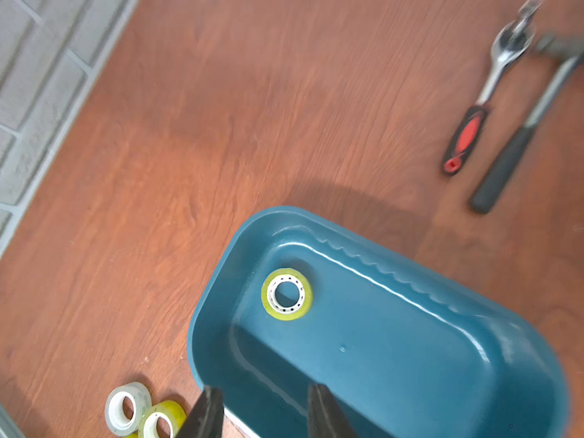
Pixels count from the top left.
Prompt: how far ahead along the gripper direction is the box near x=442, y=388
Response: 3.8 inches

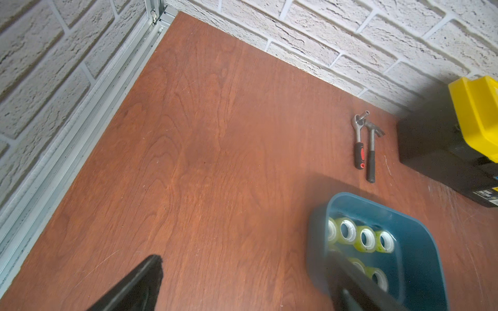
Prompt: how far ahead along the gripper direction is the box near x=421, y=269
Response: 5.7 inches

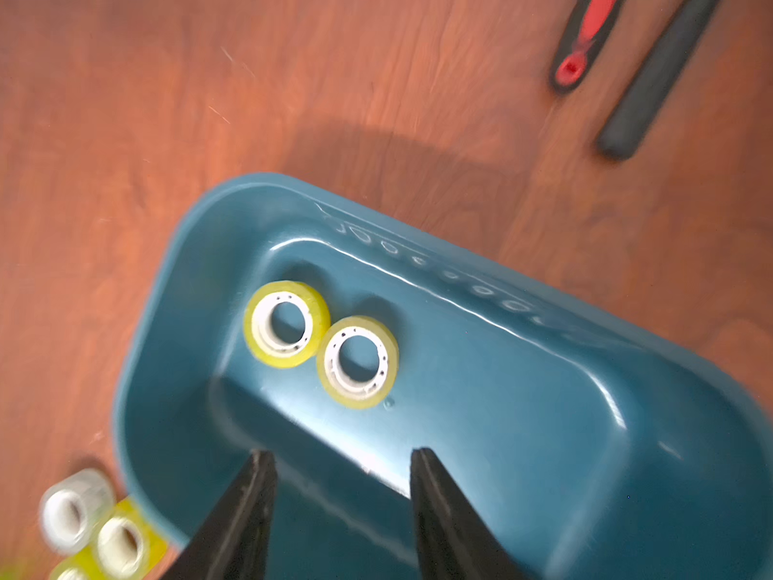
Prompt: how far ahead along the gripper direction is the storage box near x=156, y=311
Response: 2.9 inches

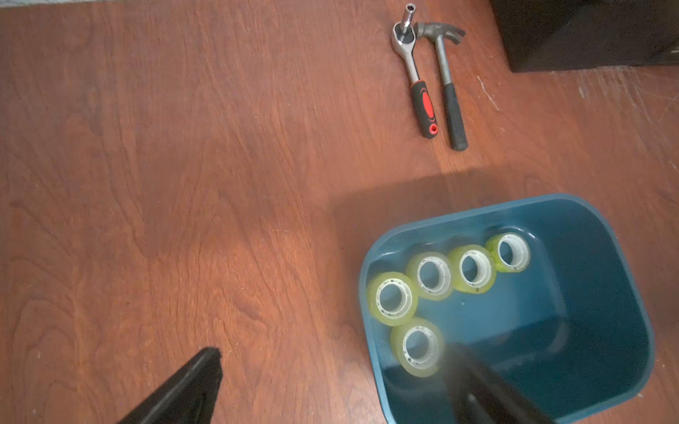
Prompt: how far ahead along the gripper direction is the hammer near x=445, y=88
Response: 11.0 inches

